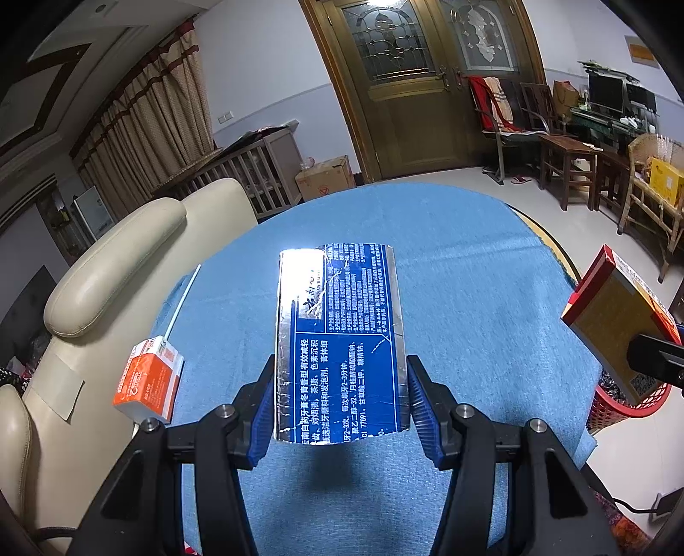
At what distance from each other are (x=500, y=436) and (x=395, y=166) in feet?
9.10

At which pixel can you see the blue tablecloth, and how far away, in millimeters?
(461, 291), 331 millimeters

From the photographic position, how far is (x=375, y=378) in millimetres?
102

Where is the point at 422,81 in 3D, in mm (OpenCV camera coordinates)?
(757, -1971, 1767)

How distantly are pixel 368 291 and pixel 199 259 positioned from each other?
0.75m

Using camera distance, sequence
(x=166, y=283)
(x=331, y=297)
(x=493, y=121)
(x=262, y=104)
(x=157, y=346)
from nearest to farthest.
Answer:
(x=331, y=297), (x=157, y=346), (x=166, y=283), (x=493, y=121), (x=262, y=104)

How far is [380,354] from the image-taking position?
107mm

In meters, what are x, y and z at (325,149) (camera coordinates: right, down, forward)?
(-0.157, -1.425, 2.340)

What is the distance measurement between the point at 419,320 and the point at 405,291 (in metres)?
0.06

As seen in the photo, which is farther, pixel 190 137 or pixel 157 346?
pixel 190 137

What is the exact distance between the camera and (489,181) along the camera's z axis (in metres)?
1.90

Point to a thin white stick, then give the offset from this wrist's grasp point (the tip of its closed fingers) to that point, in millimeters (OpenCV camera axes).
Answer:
(183, 298), offset (-387, -20, 431)

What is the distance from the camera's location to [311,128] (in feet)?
7.21

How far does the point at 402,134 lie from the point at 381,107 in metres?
0.35

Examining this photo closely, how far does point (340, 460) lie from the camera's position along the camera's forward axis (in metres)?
0.21

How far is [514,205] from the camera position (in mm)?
1535

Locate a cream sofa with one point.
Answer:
[115, 260]

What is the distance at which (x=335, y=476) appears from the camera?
0.666ft

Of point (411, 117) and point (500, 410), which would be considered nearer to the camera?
point (500, 410)

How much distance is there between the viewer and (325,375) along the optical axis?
0.10m
